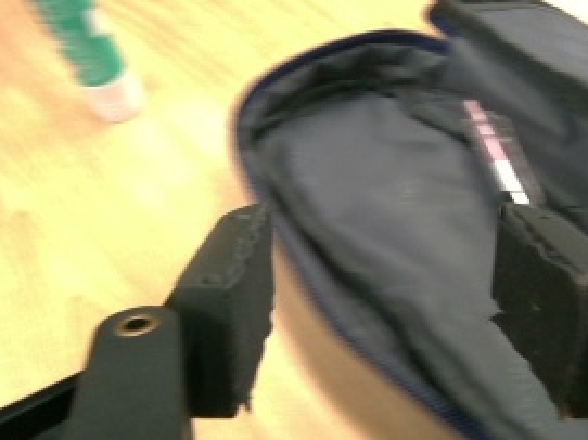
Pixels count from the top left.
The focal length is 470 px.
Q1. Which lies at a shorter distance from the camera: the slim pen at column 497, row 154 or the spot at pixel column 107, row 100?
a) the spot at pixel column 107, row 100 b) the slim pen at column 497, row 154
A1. b

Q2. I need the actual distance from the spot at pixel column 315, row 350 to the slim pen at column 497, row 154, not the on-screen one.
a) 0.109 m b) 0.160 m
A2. a

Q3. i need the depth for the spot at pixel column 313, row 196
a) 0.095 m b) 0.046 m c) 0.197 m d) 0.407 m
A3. c

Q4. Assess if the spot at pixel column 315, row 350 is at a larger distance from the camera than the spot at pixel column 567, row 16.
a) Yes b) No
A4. b

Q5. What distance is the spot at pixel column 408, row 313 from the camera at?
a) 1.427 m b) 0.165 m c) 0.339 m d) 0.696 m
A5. b

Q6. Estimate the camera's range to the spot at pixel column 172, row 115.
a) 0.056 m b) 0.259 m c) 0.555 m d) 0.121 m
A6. b

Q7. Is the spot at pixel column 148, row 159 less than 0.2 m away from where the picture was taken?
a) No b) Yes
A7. a

